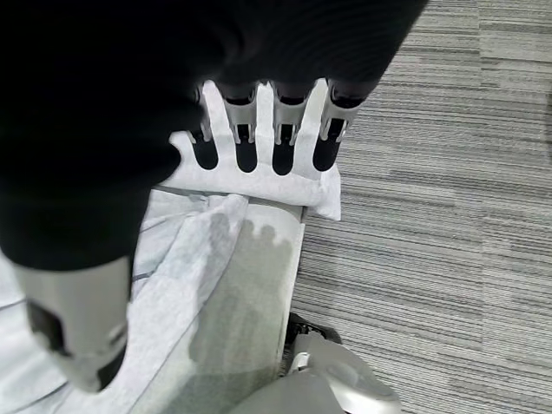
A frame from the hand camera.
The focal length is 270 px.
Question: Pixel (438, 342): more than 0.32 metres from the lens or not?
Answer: Yes

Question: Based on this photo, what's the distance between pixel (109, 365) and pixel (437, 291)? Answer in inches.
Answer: Roughly 25.9 inches

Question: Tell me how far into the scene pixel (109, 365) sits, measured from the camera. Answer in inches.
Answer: Roughly 2.7 inches

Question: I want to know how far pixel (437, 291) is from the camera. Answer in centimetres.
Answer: Roughly 58.8 centimetres

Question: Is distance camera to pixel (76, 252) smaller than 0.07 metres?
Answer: Yes

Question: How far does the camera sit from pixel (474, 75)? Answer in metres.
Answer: Roughly 0.724 metres

